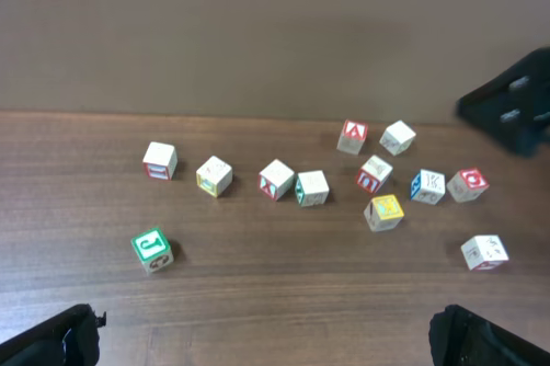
How wide is the green-faced cube at pixel 150,242, for grasping purposes (cm)?
=> 3.0 cm
Any idea how far the white bird cube at pixel 483,248 is from the green-faced cube at pixel 150,242 (cm)?
=> 35.5 cm
